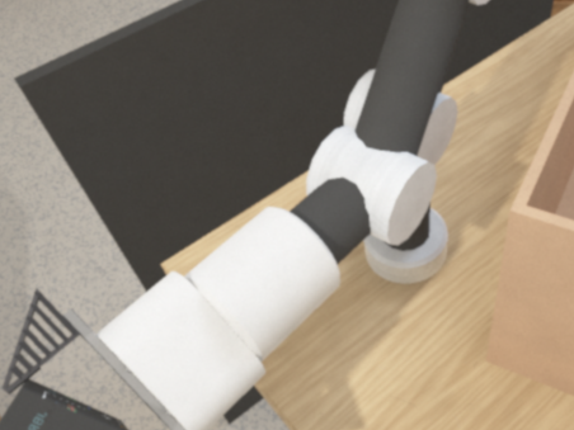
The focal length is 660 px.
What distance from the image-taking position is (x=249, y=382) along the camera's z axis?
1.342ft

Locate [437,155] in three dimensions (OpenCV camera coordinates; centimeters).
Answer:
(12.5, -5.0, 53.9)

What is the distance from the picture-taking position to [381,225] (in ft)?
1.45

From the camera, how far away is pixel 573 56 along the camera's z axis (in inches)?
32.65

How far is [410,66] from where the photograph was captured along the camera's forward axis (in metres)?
0.45

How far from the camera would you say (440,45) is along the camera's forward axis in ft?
1.50

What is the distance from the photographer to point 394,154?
1.475ft

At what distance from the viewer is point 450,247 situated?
67.2cm

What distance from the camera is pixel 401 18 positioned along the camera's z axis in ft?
1.53

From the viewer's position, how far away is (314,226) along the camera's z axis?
431 millimetres
